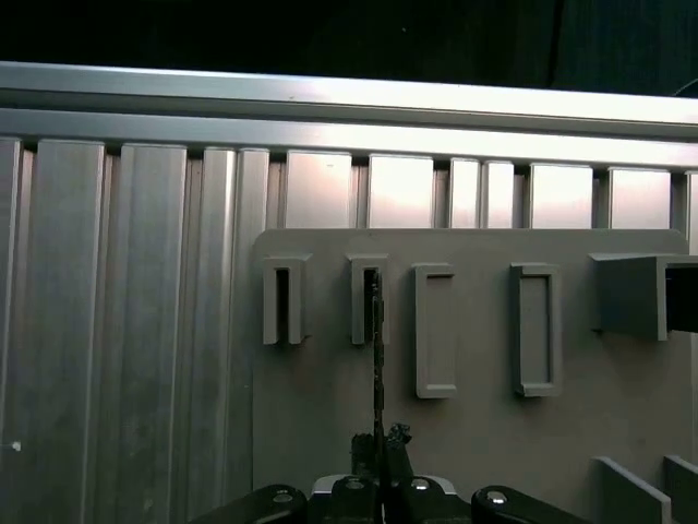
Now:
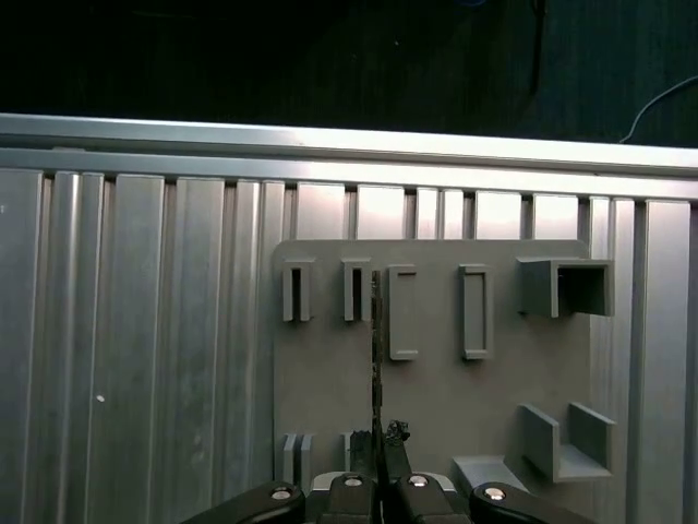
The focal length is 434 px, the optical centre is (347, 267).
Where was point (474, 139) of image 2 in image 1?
[530, 92]
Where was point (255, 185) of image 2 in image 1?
[229, 154]
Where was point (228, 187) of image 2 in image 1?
[192, 157]
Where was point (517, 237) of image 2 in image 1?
[588, 226]
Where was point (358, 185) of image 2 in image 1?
[370, 154]
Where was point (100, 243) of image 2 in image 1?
[16, 234]
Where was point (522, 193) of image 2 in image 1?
[595, 167]
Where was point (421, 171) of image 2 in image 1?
[457, 136]
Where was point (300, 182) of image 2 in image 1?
[291, 151]
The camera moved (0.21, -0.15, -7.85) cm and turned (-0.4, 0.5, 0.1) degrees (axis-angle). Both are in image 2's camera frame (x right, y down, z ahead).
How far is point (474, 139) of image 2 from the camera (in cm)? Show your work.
Same point in image 1: (530, 92)
Lens distortion: small
Without the rotation = (530, 92) rotated by (0.4, -0.5, -0.1) degrees = (526, 89)
Parallax in x = 526 − 474 = 52 px
Pixels from centre = 526 − 347 = 179 px
Depth = (focal length × move right − pixels from centre × move ahead) ÷ parallax = (434 × 0.21 − 179 × (-7.85)) ÷ 52 = (91.14 − (-1405.15)) ÷ 52 = 1496.29 ÷ 52 = 28.8 cm
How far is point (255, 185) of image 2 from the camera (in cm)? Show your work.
Same point in image 1: (229, 154)
Lens distortion: small
Without the rotation = (229, 154) rotated by (0.4, -0.5, -0.1) degrees = (224, 151)
Parallax in y = 151 − 185 = -34 px
Pixels from centre = 151 − 267 = -116 px
Depth = (focal length × move down − pixels from centre × move ahead) ÷ parallax = (434 × (-0.15) − (-116) × (-7.85)) ÷ (-34) = (-65.1 − 910.6) ÷ (-34) = -975.7 ÷ (-34) = 28.7 cm
